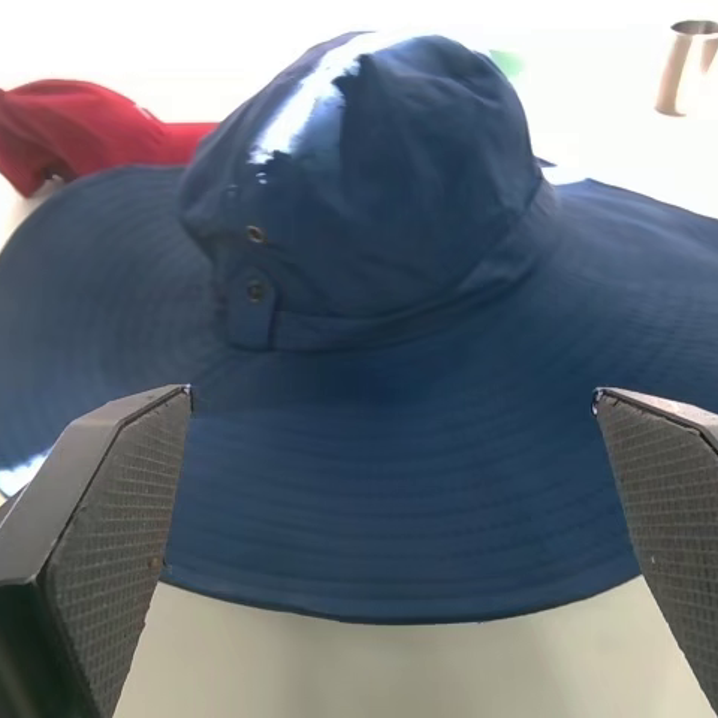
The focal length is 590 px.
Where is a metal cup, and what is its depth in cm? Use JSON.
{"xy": [696, 44], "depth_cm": 52.9}
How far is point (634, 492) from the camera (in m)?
0.093
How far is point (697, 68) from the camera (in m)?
0.542
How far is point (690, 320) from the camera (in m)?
0.183
